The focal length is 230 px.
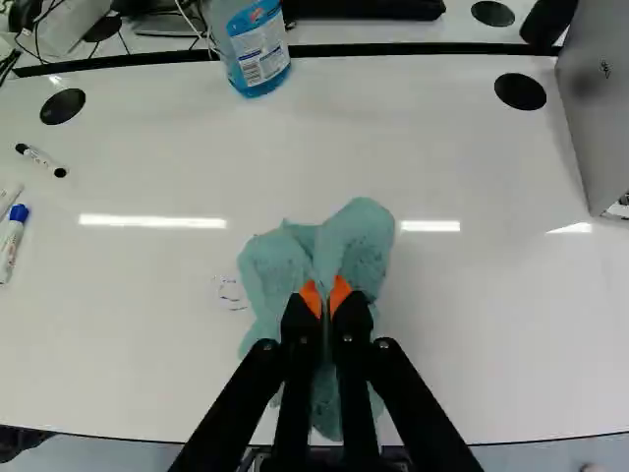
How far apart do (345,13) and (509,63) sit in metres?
0.326

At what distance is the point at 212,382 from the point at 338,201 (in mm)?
276

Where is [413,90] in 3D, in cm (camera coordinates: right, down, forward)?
(15.7, -26.8, 40.6)

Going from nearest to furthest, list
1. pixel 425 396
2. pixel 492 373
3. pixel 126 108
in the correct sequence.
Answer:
pixel 425 396 < pixel 492 373 < pixel 126 108

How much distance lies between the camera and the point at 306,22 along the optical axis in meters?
0.466

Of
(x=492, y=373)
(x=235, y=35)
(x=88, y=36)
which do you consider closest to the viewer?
(x=492, y=373)

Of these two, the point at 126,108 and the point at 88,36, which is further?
the point at 88,36

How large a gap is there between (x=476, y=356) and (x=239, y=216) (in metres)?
0.349

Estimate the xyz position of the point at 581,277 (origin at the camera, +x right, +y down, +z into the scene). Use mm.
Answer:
(335, 43, 295)

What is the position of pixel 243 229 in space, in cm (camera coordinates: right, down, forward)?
(-11.3, -2.2, 33.0)

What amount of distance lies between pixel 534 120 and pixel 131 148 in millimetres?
667

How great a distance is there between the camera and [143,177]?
36.4 cm

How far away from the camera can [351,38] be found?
1.466 feet

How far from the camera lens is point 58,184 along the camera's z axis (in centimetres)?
36.4

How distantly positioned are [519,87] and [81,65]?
0.841 metres

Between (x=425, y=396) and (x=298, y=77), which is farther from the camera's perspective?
(x=298, y=77)

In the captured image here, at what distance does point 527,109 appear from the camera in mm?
385

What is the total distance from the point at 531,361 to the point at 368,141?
36.2 cm

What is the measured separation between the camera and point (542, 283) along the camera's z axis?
0.966 ft

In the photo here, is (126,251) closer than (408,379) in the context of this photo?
No

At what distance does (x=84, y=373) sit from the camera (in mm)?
275

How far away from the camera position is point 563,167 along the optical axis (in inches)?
13.74

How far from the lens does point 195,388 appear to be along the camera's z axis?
0.875 ft
